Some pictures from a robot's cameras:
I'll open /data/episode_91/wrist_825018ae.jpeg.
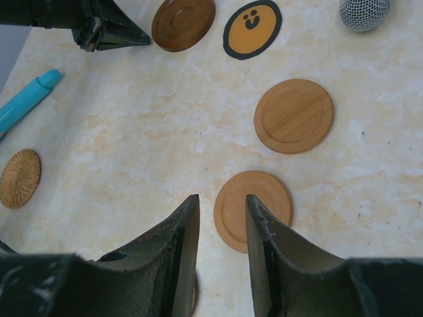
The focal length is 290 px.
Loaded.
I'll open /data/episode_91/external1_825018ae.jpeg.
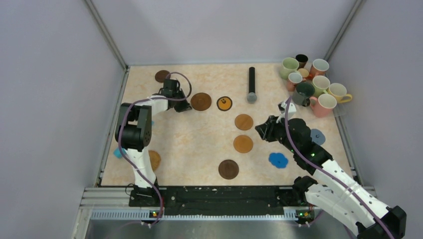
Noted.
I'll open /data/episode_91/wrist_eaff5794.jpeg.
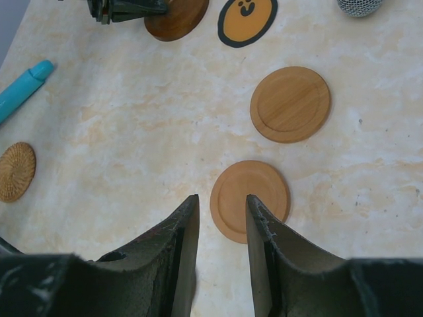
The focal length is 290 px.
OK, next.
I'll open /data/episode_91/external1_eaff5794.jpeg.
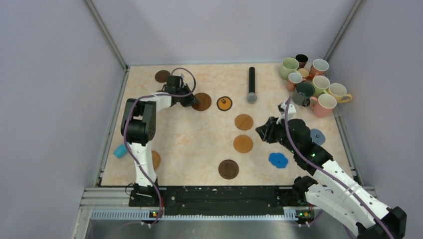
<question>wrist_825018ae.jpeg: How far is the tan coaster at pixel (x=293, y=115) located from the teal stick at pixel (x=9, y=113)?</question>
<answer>20.8 in</answer>
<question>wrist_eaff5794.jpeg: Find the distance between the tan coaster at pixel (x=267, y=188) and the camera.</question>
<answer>11.9 in</answer>
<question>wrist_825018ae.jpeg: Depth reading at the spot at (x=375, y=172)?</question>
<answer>10.6 in</answer>
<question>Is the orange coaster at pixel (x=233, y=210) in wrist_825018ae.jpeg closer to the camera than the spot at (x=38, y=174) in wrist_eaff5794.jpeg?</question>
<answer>yes</answer>
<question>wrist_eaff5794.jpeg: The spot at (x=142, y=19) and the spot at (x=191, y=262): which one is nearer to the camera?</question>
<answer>the spot at (x=191, y=262)</answer>
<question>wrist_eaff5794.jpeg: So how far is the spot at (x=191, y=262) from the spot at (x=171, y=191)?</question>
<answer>10.0 in</answer>
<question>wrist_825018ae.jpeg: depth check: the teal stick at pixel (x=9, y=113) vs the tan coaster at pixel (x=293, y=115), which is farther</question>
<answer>the teal stick</answer>
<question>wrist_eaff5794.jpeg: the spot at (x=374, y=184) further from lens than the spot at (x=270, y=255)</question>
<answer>yes</answer>
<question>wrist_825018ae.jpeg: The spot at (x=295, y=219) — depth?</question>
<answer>11.5 in</answer>
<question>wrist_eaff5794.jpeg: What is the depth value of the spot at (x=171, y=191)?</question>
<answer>14.3 in</answer>
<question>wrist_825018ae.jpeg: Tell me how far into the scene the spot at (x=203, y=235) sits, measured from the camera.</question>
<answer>13.2 in</answer>
